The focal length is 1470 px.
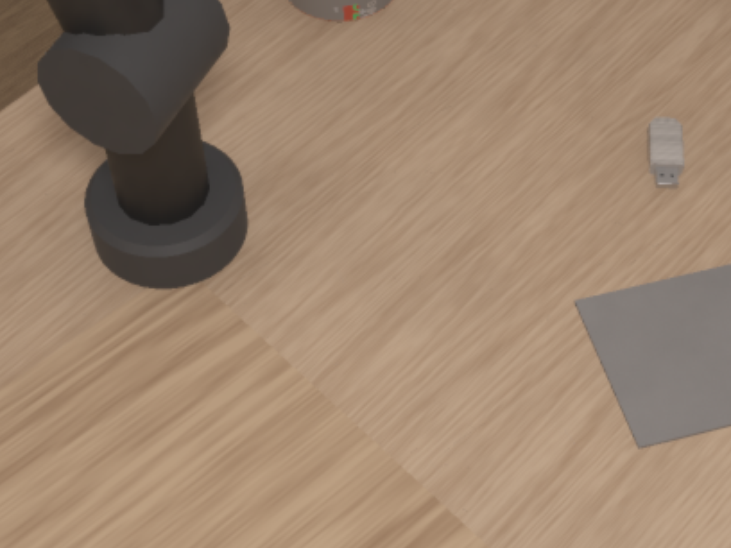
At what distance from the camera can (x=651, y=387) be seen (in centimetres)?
73.2

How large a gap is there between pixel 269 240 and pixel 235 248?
0.024 m

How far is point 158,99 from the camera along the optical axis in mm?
669

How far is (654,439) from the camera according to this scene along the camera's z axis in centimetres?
71.4

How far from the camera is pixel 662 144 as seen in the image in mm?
821

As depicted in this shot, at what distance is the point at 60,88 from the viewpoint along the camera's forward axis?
68.5 cm

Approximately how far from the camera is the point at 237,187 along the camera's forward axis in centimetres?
77.7

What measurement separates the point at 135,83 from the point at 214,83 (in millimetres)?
216

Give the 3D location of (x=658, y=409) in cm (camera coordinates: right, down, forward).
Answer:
(14.4, 6.6, 72.4)

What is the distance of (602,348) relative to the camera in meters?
0.747

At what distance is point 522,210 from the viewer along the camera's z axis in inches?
31.77

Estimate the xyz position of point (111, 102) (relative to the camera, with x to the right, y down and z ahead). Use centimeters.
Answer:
(-11.6, -7.8, 67.4)

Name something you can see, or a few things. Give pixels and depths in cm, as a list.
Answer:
- tile (692, 355): 74.3 cm
- plug (665, 151): 81.8 cm
